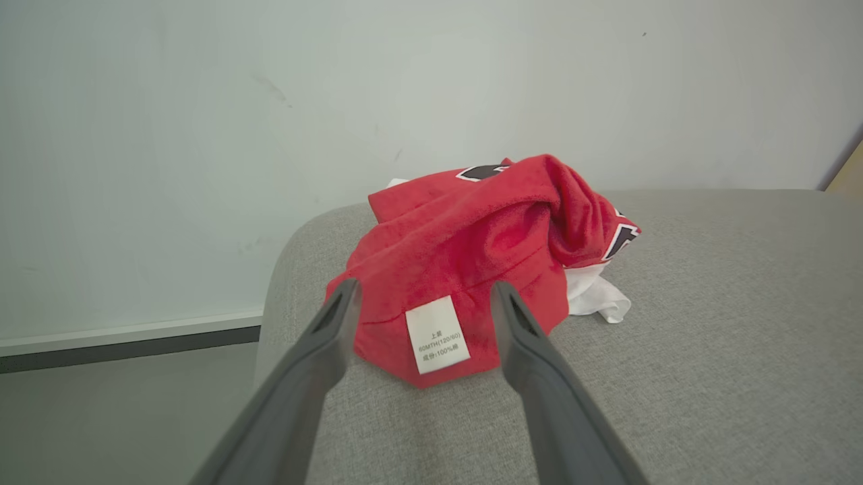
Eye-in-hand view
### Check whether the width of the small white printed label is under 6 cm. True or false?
True

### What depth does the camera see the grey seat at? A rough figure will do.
19 cm

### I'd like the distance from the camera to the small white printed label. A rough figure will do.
16 cm

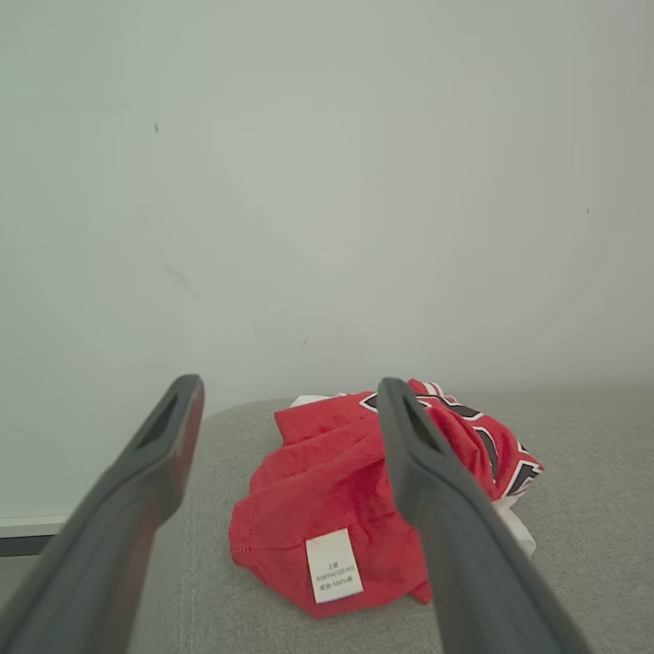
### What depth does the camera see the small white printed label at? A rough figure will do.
23 cm

